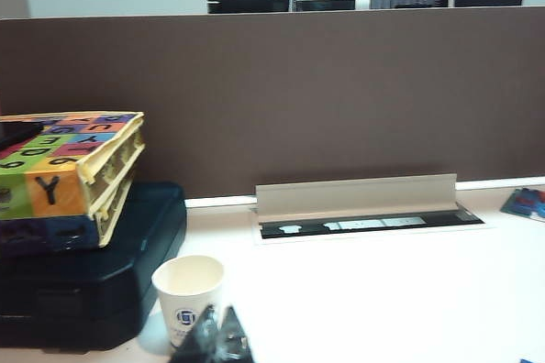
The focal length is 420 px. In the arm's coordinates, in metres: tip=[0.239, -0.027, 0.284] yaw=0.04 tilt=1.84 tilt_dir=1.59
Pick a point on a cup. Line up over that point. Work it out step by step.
Cup: pixel (188, 298)
Where the gripper would land: below the picture
Gap right in the picture ≈ -0.072 m
Gap up in the picture ≈ 0.270 m
Picture right, in the arm's axes = (cos(yaw), sin(yaw)) = (cos(0.04), sin(0.04)) = (0.999, 0.040)
Picture up, in the arm's axes = (-sin(yaw), cos(yaw)) = (-0.040, 0.999)
Move = gap right · picture right + gap up · picture up = -0.072 · (0.999, 0.040) + 0.270 · (-0.040, 0.999) = (-0.083, 0.267) m
Goal = tip + move = (0.239, -0.027) + (-0.083, 0.267) = (0.156, 0.240) m
Length of the move = √((-0.083)² + 0.267²) = 0.280 m
Lined up already (within 0.02 m)? 0.280 ≥ 0.02, so no
